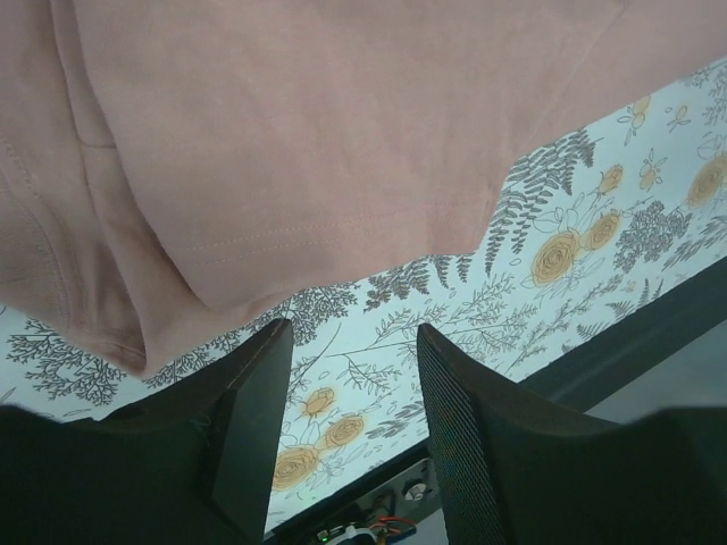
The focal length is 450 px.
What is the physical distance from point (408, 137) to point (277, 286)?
7.7 cm

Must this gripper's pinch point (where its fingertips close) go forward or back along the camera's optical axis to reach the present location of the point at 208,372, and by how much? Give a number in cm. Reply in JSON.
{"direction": "back", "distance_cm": 5.2}

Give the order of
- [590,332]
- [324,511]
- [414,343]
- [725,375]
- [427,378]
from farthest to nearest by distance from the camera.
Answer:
[725,375] → [590,332] → [324,511] → [414,343] → [427,378]

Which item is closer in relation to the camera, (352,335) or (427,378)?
(427,378)

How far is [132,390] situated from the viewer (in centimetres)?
19.5

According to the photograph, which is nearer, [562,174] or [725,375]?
[562,174]

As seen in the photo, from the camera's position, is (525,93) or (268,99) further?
(525,93)

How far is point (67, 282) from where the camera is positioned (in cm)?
15.6

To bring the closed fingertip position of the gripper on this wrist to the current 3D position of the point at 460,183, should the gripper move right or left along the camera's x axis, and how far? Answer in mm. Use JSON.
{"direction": "right", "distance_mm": 48}

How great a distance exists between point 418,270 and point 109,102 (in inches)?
6.29

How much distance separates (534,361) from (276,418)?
0.906 ft

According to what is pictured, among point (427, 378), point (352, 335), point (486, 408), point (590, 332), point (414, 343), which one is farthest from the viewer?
point (590, 332)

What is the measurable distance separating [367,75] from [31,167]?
0.111 metres

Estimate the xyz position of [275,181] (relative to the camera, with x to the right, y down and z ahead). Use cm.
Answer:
(-2.7, -3.3, 15.3)

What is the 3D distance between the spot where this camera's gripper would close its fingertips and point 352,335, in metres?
0.091

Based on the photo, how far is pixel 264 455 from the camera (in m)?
0.110

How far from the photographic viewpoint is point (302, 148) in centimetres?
15.3

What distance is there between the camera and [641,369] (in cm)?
46.1

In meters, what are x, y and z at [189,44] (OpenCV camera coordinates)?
(-0.045, -0.064, 0.121)

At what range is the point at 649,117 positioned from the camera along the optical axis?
0.839ft

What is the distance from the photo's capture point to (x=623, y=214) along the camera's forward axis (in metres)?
0.295

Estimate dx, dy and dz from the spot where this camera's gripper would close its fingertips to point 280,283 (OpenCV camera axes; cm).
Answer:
(-2.7, -1.5, 2.1)

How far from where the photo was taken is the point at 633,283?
1.159ft

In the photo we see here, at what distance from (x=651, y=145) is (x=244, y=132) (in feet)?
0.836

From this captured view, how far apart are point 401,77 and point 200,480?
5.68 inches

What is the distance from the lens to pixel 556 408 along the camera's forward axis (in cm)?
7.9

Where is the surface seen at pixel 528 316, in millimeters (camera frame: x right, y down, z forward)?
(121, 27, 308)
